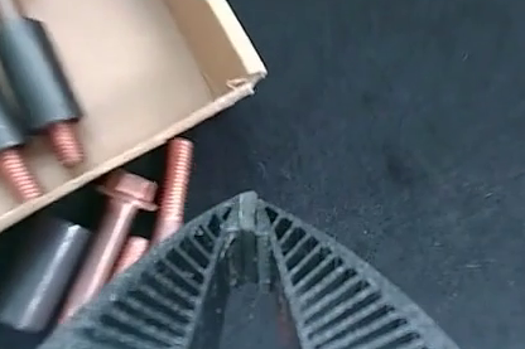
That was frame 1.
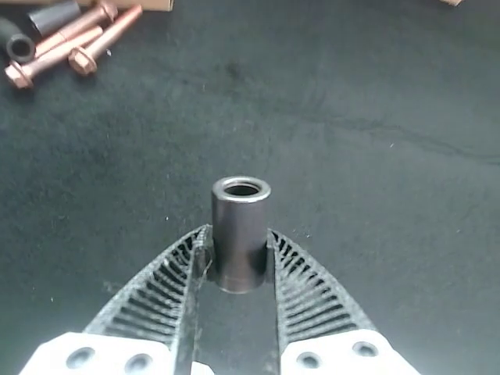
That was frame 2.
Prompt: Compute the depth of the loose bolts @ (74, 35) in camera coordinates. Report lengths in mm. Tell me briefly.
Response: The camera sees the loose bolts @ (74, 35) at a depth of 267 millimeters.

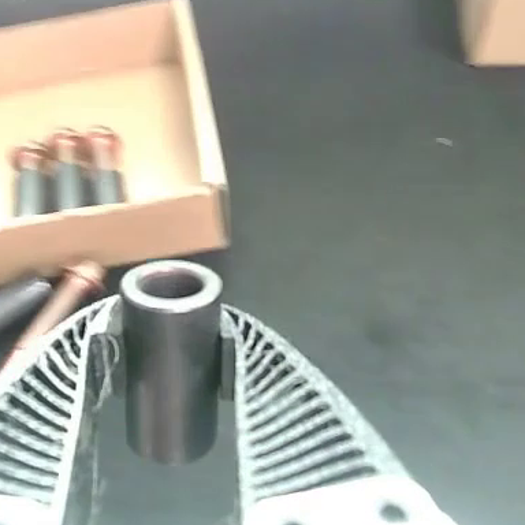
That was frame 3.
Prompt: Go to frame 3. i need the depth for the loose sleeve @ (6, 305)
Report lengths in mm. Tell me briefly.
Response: The loose sleeve @ (6, 305) appears at a camera distance of 260 millimeters.

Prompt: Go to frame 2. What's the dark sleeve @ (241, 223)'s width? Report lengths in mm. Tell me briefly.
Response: The dark sleeve @ (241, 223) is roughly 19 millimeters across.

